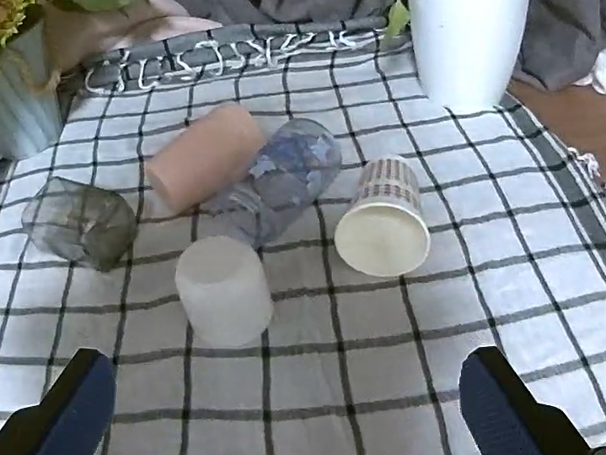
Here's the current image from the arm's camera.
**Question:** Using only one horizontal arrow key, which one, right or left, walks a crosshair from the paper cup at (x=379, y=234) onto the frosted white cup at (x=220, y=276)?
**Answer:** left

**Question:** In which direction, leftward or rightward from the camera, would a sideways sweep of the paper cup at (x=379, y=234) bring it into contact with the frosted white cup at (x=220, y=276)?
**Answer:** leftward

